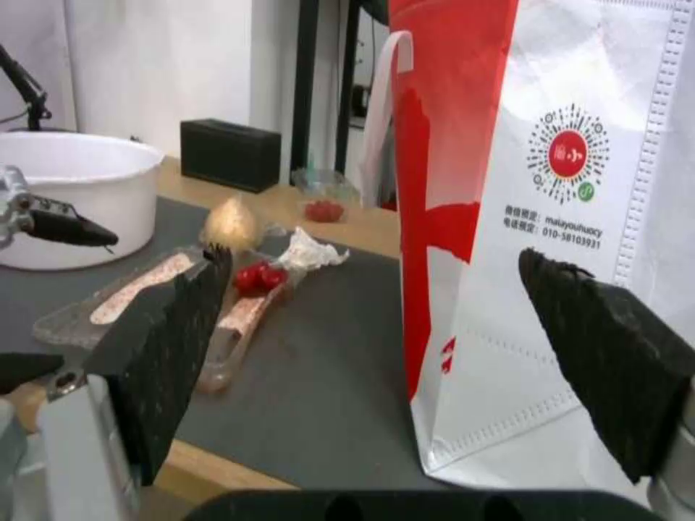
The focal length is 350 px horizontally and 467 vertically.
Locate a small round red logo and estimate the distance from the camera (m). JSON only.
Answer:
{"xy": [569, 153], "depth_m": 0.219}

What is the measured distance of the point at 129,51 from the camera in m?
0.94

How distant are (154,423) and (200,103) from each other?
0.98 meters

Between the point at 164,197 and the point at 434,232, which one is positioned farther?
the point at 164,197

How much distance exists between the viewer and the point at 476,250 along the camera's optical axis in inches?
9.50

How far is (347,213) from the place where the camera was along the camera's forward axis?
28.89 inches

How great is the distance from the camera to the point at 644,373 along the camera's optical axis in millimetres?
77

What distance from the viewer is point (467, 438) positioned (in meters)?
0.27

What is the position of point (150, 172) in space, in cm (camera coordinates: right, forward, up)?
(-26.3, 46.9, 8.5)

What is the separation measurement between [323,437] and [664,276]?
0.821ft

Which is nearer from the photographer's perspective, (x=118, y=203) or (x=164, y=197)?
(x=118, y=203)

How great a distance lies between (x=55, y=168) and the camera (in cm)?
53.4

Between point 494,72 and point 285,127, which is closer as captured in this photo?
point 494,72

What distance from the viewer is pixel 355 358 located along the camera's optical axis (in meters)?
0.38

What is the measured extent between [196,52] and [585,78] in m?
0.92

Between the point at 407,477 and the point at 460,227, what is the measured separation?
151mm

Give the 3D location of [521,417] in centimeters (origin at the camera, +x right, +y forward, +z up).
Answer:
(12.5, 25.2, -8.7)

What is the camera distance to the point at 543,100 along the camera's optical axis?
0.22 metres
